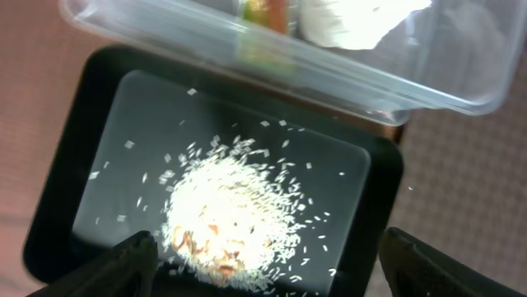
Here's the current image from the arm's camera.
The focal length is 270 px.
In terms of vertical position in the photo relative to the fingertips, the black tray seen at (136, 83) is further up.
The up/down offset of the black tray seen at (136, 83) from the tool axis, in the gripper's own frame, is 2.1 centimetres up.
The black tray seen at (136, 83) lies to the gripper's left.
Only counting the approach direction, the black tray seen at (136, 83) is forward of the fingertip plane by 16.4 centimetres.
